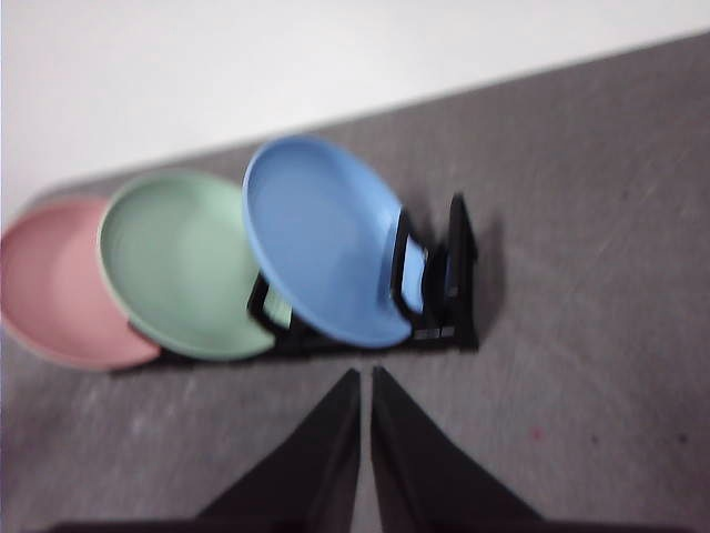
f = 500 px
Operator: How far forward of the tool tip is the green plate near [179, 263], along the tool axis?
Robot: 33.7 centimetres or so.
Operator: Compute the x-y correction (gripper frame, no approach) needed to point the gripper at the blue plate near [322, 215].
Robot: Go 3.7 centimetres left and 4.7 centimetres down.
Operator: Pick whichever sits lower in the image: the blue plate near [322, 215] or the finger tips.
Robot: The finger tips are lower in the image.
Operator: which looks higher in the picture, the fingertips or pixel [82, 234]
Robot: In the picture, pixel [82, 234] appears higher than the fingertips.
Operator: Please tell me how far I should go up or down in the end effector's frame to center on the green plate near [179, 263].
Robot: Move the gripper 9.8 centimetres down.
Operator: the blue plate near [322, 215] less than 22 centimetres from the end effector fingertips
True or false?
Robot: False.
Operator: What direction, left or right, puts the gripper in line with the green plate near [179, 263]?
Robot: The answer is left.
